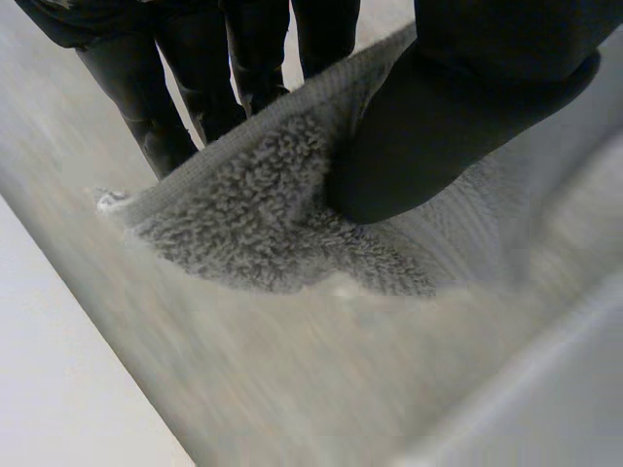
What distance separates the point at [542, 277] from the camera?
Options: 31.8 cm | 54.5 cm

54.5 cm

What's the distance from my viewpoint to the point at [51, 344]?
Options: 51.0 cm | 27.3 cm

51.0 cm

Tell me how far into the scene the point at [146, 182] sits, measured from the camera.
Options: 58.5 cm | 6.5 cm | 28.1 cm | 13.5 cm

58.5 cm

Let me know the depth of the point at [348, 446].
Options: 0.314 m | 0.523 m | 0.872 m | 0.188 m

0.523 m

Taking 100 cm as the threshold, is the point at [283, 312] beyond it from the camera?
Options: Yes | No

No

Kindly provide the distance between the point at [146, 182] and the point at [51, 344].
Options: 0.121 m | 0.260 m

0.260 m

